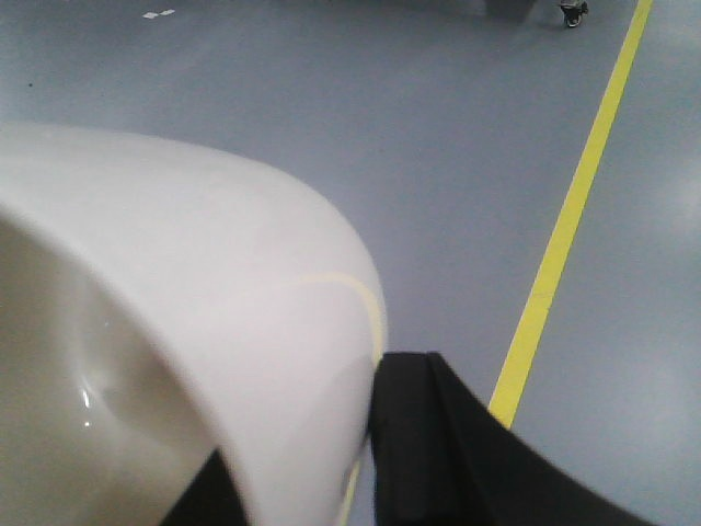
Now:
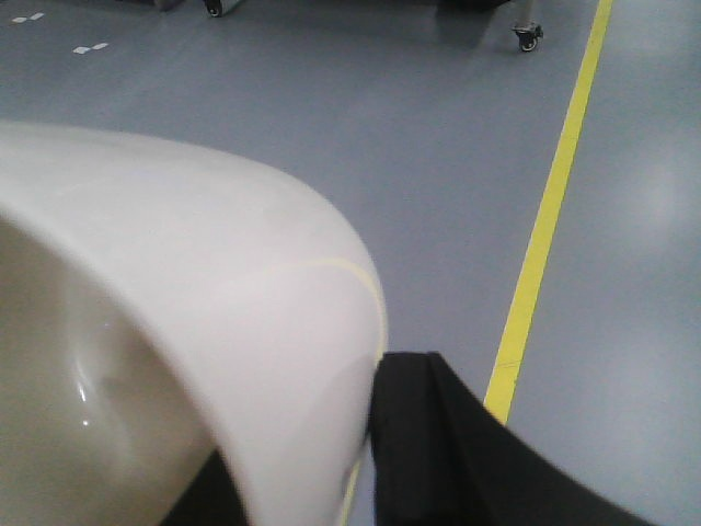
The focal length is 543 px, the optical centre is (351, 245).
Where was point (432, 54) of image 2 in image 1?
[478, 27]
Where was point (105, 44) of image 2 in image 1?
[172, 10]
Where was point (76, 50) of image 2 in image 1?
[145, 16]
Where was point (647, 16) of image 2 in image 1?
[691, 0]
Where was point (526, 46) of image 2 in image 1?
[571, 22]
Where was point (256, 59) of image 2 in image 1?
[311, 28]
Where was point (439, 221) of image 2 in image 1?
[478, 174]
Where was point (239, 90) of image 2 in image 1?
[294, 55]
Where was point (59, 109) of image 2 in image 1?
[130, 66]
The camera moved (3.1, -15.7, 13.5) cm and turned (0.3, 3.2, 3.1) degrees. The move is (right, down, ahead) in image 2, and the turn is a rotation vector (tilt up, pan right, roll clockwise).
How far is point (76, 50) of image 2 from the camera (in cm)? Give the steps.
In image 1: (145, 16)
Lens distortion: small
Corrected for the turn = (145, 16) rotated by (-0.3, -3.2, -3.1) degrees = (98, 26)
Disparity in y = 26 - 50 = -24 px
Pixels from centre = 26 - 245 = -219 px
Depth = (focal length × move down - pixels from centre × move ahead) / disparity = (543 × (-15.7) - (-219) × 13.5) / (-24) = (-8525.1 - (-2956.5)) / (-24) = -5568.6 / (-24) = 232.0 cm
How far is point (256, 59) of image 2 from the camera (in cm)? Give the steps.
In image 1: (311, 28)
Lens distortion: small
Corrected for the turn = (311, 28) rotated by (-0.3, -3.2, -3.1) degrees = (269, 33)
Disparity in y = 33 - 59 = -26 px
Pixels from centre = 33 - 245 = -212 px
Depth = (focal length × move down - pixels from centre × move ahead) / disparity = (543 × (-15.7) - (-212) × 13.5) / (-26) = (-8525.1 - (-2862)) / (-26) = -5663.1 / (-26) = 217.8 cm
